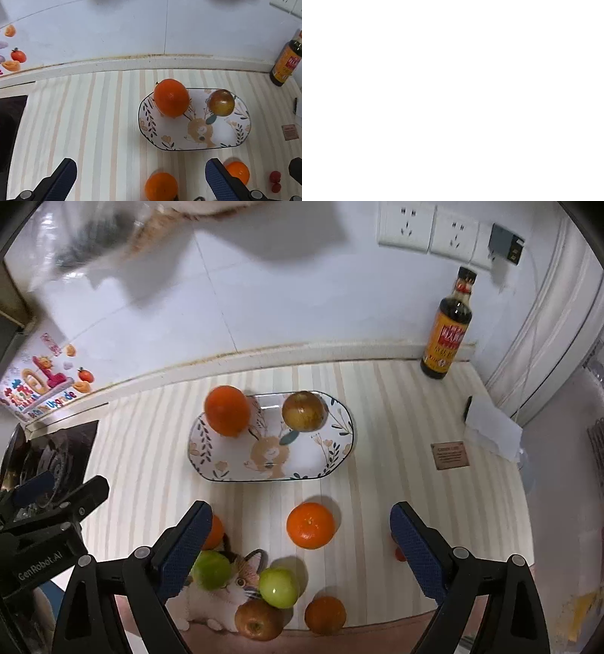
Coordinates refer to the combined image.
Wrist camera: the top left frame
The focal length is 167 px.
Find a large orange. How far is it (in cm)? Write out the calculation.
Pixel: (171, 98)
Opposite edges: (159, 82), (183, 113)
Size in the image = √((183 − 159)² + (113 − 82)²) = 39 px
Real size ≈ 8.5 cm
Distance from the camera = focal length × real size / size in the image = 167 × 8.5 / 39 = 36.4 cm
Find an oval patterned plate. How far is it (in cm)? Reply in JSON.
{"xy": [229, 136], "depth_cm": 35.2}
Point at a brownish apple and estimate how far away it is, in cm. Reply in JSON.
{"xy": [221, 102], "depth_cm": 34.4}
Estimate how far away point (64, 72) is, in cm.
47.4
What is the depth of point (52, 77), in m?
0.48
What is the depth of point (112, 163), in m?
0.35
